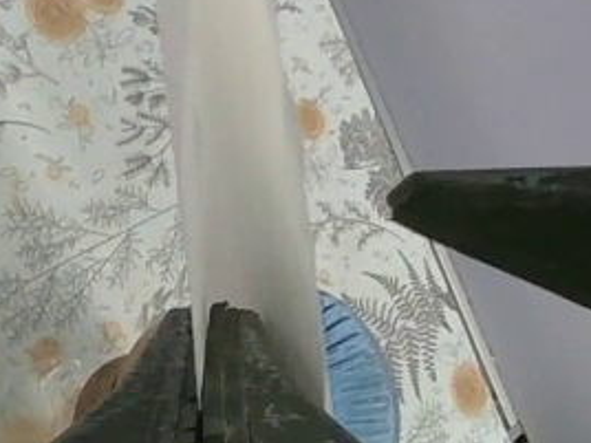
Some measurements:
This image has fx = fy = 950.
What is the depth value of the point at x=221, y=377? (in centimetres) 10.8 cm
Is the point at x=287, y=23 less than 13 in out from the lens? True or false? False
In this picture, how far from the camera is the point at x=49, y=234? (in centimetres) 53.1 cm
